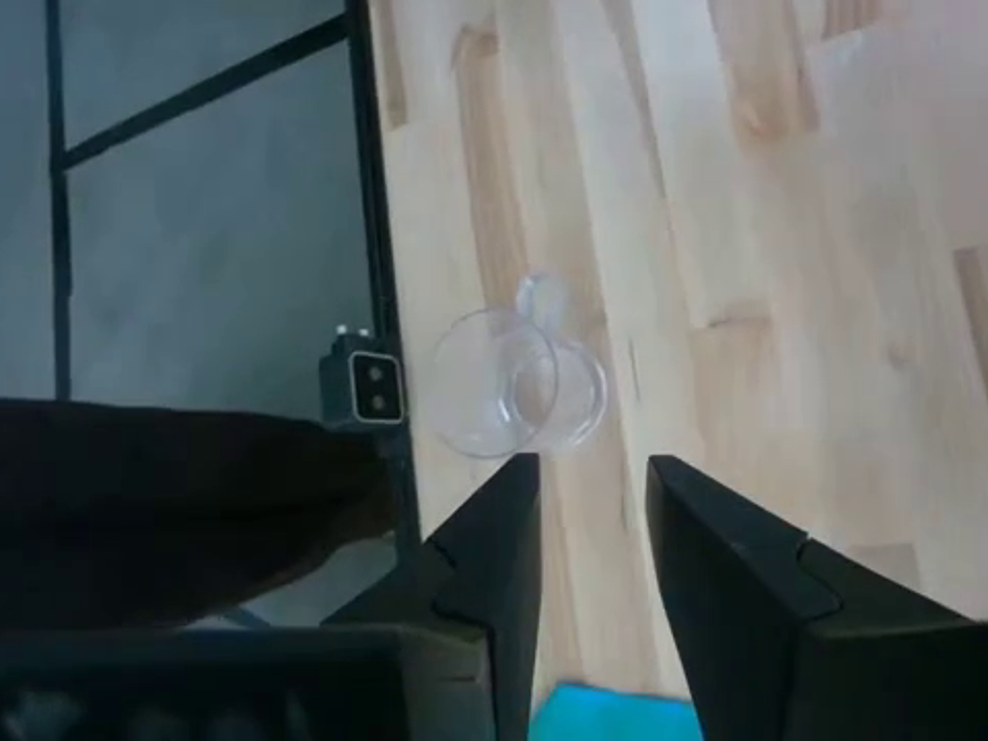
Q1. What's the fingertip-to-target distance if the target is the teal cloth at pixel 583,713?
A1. 310 millimeters

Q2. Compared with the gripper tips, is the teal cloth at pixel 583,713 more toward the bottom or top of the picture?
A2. bottom

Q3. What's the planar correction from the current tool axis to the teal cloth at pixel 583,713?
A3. right 10 millimeters, then down 251 millimeters

